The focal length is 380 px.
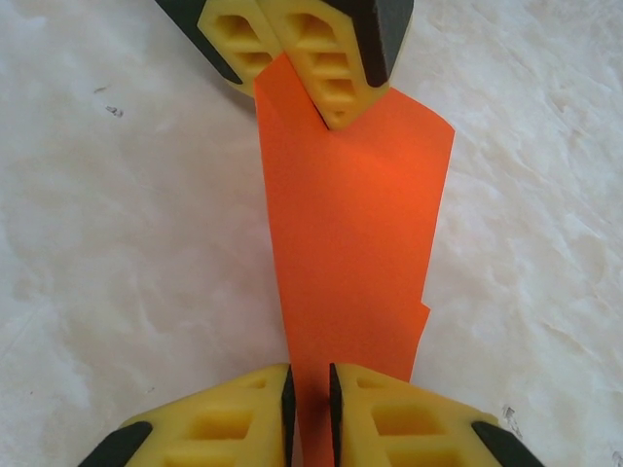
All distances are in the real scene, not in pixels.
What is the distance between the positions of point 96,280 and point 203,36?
7.5 cm

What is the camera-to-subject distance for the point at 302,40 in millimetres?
90

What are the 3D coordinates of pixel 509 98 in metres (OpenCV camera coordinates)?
(0.110, -0.077, 0.212)

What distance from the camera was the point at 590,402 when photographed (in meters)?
0.15

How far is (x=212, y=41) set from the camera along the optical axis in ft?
0.32

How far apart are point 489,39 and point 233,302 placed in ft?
0.72

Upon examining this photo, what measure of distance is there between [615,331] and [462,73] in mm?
147

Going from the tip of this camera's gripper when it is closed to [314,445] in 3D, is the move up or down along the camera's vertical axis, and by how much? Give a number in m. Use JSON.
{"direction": "down", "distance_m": 0.020}

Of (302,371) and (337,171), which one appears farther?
(337,171)

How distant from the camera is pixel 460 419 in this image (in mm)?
64

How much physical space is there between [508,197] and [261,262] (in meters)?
0.12

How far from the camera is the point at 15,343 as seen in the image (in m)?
0.10

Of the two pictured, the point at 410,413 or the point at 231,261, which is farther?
the point at 231,261

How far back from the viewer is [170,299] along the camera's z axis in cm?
11.6

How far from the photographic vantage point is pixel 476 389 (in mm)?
138

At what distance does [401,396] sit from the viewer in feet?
0.24

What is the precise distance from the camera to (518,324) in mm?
156

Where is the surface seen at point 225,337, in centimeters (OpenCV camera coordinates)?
(-2.6, 3.1, 11.7)

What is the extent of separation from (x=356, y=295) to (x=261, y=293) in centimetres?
3.1

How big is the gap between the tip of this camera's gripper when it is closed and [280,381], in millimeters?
16

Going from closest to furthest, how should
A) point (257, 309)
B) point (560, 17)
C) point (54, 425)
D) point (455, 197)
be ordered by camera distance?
1. point (54, 425)
2. point (257, 309)
3. point (455, 197)
4. point (560, 17)

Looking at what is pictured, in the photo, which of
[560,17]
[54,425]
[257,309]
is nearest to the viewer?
[54,425]

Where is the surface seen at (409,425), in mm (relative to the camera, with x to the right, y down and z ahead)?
(18, 35, 71)

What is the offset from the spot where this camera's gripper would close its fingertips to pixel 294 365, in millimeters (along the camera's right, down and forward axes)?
(-5, 0, 14)

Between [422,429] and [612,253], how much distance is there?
181mm

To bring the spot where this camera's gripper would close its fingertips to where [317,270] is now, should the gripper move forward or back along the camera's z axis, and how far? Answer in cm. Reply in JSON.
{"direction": "forward", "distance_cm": 2.5}

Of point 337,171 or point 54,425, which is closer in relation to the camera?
point 54,425
